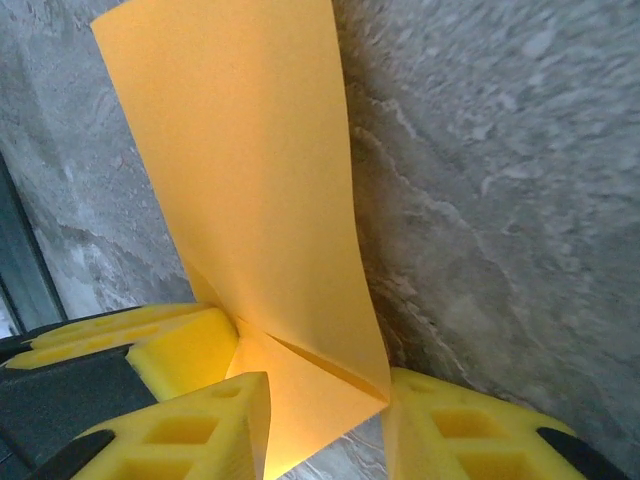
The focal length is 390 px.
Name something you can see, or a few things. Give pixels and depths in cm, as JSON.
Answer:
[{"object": "paper", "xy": [260, 201], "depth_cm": 10.1}]

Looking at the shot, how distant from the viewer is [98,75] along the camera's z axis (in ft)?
0.501

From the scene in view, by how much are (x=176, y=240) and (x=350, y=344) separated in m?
0.082

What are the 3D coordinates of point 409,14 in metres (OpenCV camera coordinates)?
(0.014, -0.036, 0.062)

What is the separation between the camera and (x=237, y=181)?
105 millimetres

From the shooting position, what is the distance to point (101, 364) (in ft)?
0.333

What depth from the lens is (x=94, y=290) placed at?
28.6 cm

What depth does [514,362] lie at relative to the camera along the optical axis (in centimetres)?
7.1

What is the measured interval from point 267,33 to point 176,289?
0.124m

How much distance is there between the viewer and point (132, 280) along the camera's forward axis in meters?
0.212

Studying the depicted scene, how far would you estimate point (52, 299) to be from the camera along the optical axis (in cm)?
40.7

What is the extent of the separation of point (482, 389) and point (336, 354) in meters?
0.035

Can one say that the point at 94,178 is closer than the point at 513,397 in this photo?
No

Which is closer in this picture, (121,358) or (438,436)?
(438,436)

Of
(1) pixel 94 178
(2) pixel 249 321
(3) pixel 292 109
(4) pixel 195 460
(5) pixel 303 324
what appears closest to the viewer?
(4) pixel 195 460

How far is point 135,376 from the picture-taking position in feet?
0.343

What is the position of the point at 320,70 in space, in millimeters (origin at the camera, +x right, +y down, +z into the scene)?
(0, -33, 76)

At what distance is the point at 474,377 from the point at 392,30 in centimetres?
6.7
